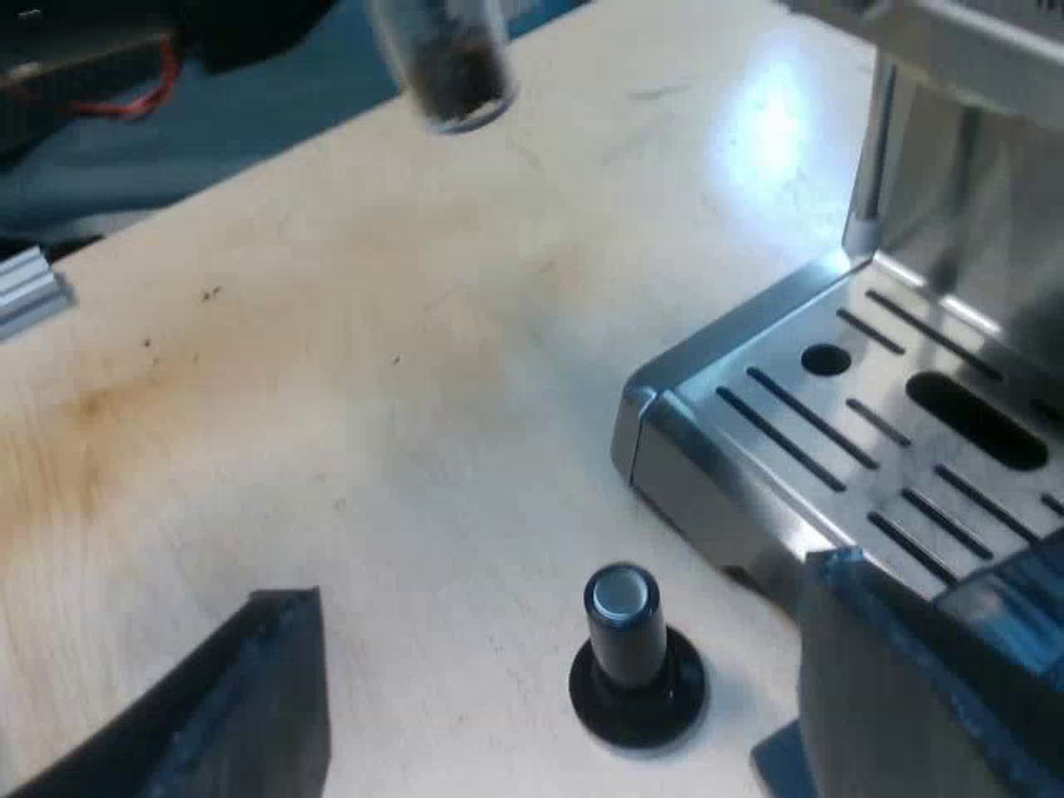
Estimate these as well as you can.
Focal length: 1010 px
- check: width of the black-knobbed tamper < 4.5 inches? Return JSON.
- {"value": true}
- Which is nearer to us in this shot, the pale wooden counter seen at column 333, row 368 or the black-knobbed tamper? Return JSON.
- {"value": "black-knobbed tamper"}
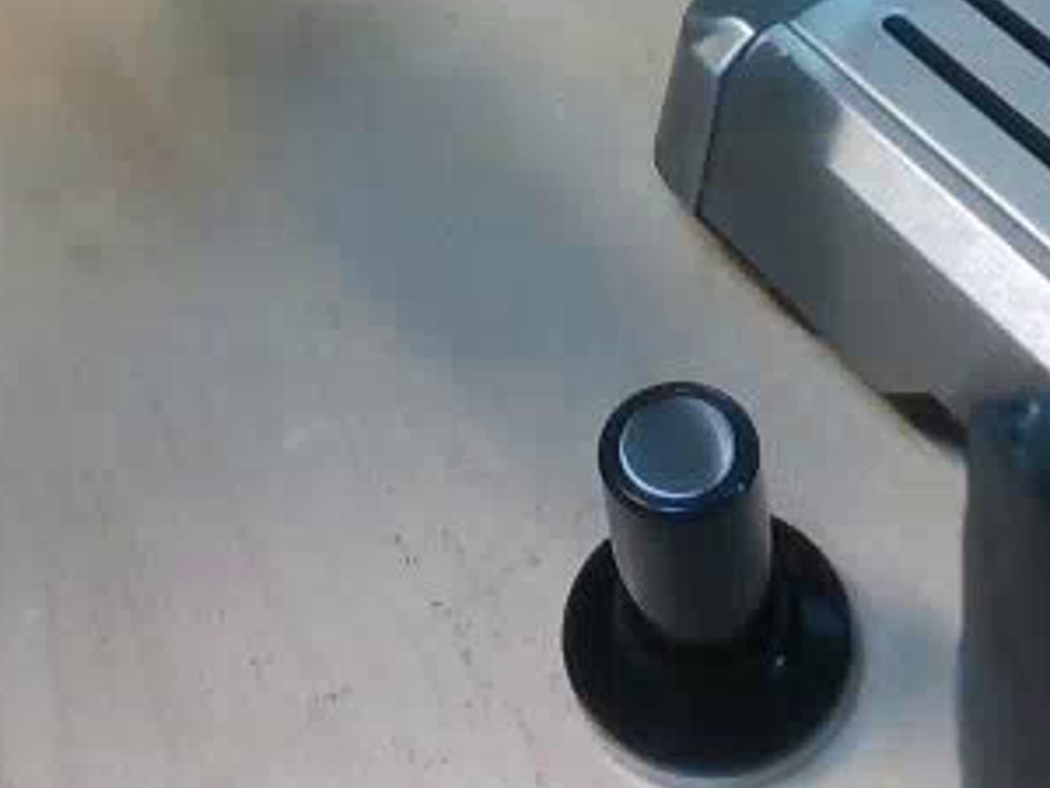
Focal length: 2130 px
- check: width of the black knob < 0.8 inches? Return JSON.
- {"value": false}
